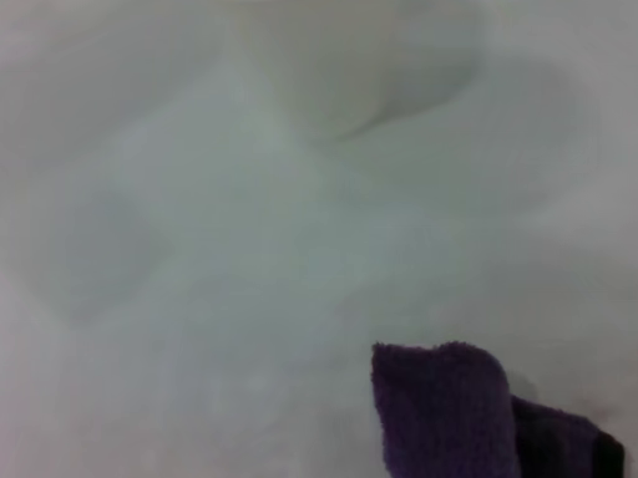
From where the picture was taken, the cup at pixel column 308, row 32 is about 9.0 in away.
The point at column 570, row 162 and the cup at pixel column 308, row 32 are 4.2 in apart.
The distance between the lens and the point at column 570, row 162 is 10.6 in.
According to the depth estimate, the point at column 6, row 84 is 13.6 in from the camera.
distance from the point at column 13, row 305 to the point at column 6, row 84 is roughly 4.5 in
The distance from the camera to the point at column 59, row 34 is 13.9 in.
